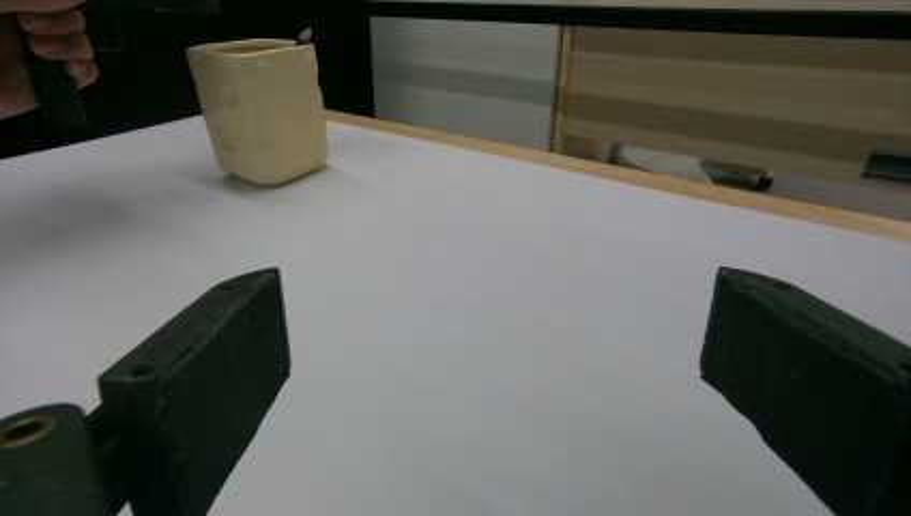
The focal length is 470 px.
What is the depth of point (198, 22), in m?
0.930
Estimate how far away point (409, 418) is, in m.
0.194
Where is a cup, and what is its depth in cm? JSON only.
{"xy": [254, 74], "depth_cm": 35.6}
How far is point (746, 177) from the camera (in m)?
1.915
